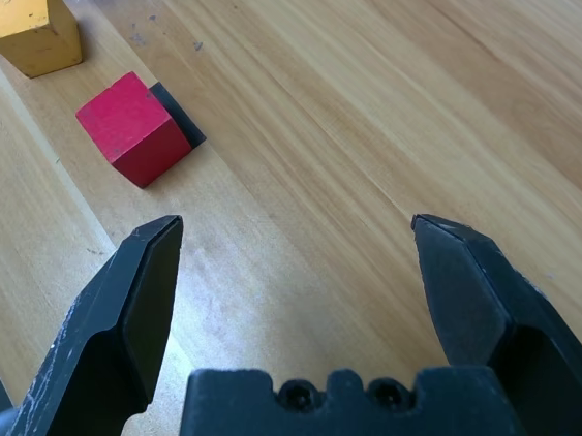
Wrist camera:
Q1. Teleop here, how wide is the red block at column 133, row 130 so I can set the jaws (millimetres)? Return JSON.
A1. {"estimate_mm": 54}

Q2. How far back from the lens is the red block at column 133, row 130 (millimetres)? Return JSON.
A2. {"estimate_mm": 210}

